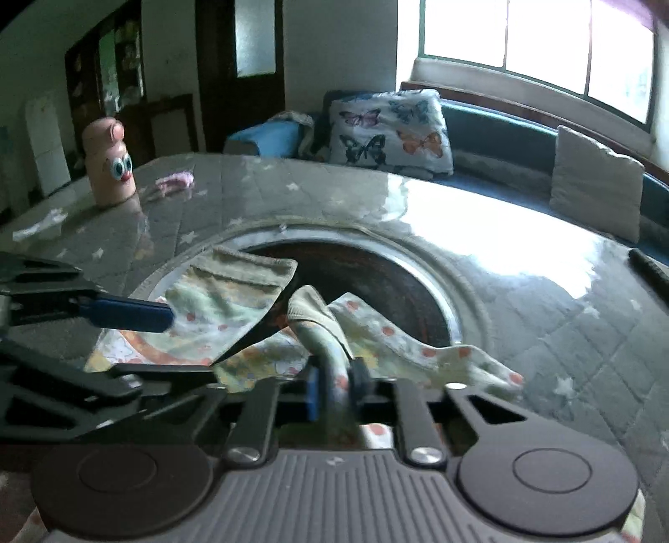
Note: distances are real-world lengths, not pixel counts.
- dist the spot at (580, 403) to the spot at (220, 73)?
- 10.0ft
- which is nearer, the spot at (413, 130) or the spot at (580, 403)
- the spot at (580, 403)
- Work out how far the spot at (541, 356) is from the camera's viewpoint.
- 0.7ft
